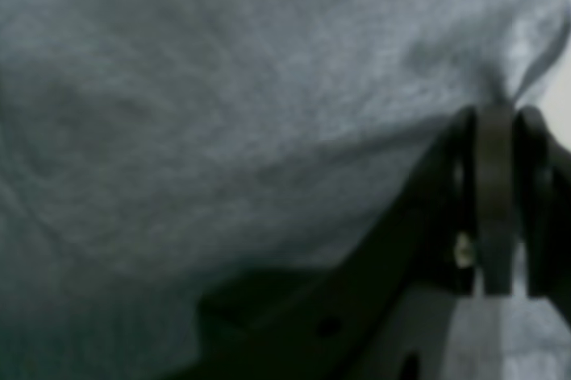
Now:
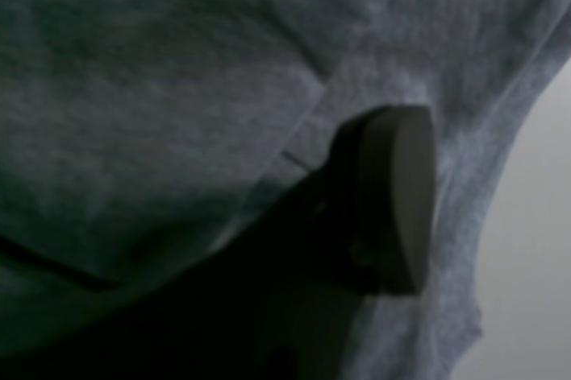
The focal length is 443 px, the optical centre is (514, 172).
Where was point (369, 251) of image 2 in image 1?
on the gripper
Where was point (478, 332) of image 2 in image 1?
out of view
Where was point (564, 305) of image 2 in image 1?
out of view
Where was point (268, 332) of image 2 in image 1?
on the gripper
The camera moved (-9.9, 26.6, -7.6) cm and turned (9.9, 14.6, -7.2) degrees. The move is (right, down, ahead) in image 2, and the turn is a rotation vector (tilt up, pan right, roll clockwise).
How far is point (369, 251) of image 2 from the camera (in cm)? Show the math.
Match in image 1: it moves with the camera, so can't triangulate
Estimated depth ≈ 8.4 cm
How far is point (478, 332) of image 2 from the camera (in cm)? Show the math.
Match in image 1: out of view, so can't triangulate
Estimated depth ≈ 21.3 cm
